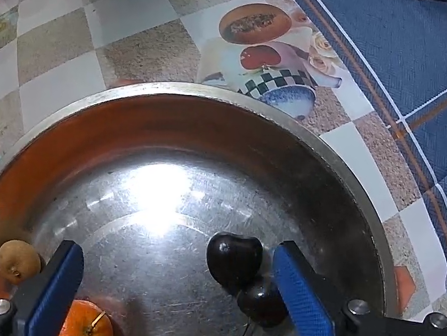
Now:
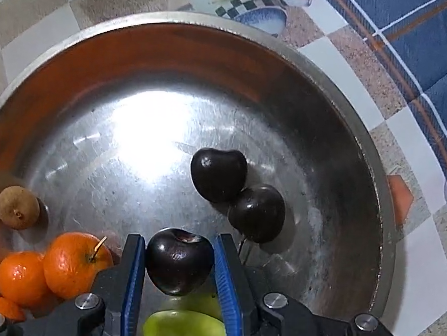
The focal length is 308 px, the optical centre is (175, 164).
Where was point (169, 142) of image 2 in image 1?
[185, 218]
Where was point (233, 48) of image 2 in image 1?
[263, 134]
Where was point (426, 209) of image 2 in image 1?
[426, 297]
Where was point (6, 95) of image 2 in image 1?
[21, 143]
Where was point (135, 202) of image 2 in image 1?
[144, 274]
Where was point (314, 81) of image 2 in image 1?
[340, 178]
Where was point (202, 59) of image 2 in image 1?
[229, 139]
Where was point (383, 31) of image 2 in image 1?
[406, 119]
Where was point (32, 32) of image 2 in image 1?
[53, 75]
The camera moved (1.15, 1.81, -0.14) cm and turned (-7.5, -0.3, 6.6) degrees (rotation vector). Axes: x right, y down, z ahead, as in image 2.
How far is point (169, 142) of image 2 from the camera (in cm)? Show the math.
Same point in image 1: (185, 218)
Lens distortion: small
With the camera's turn undone = (185, 218) rotated by (7.5, 0.3, -6.6) degrees = (190, 176)
Shift in y = 176 - 142 = 34 px
Pixels from centre = 176 - 164 = 12 px
Depth = (focal length × move down - pixels from centre × move ahead) / shift = (308 × 1.81 - 12 × (-0.14)) / 34 = (557.48 - (-1.68)) / 34 = 559.16 / 34 = 16.4 cm
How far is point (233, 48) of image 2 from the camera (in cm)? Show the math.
Same point in image 1: (263, 134)
Lens distortion: too large to triangulate
Depth ≈ 13.8 cm
